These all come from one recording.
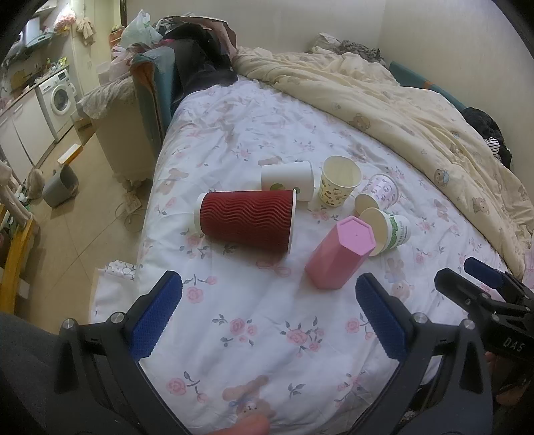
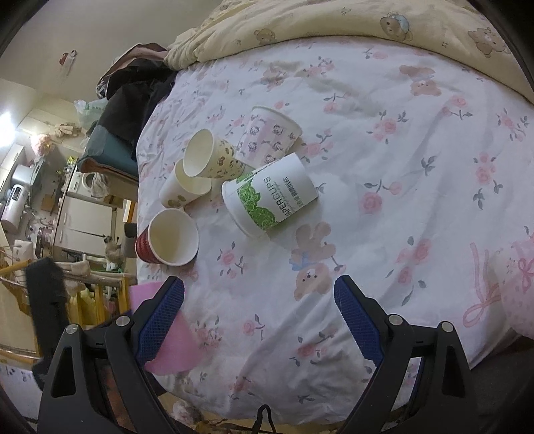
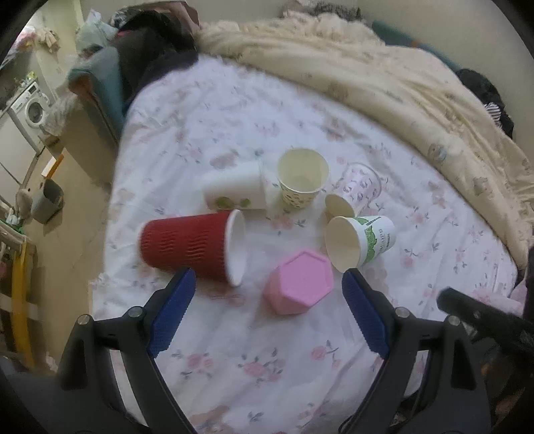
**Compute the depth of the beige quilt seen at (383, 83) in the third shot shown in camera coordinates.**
About 40.9 centimetres from the camera.

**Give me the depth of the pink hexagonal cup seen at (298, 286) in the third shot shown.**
Somewhere near 16.4 centimetres.

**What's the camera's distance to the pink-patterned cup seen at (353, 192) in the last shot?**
25.6 centimetres.

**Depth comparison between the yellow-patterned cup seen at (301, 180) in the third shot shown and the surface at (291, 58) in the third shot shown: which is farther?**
I'd go with the surface at (291, 58) in the third shot shown.

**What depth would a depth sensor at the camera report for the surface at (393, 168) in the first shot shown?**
I'd estimate 43.2 centimetres.

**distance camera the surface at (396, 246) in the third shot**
Close to 27.7 centimetres.

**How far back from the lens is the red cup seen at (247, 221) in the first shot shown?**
24.1 centimetres.

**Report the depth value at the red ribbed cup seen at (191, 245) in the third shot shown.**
About 19.4 centimetres.

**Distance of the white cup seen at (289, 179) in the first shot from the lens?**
It's about 31.0 centimetres away.

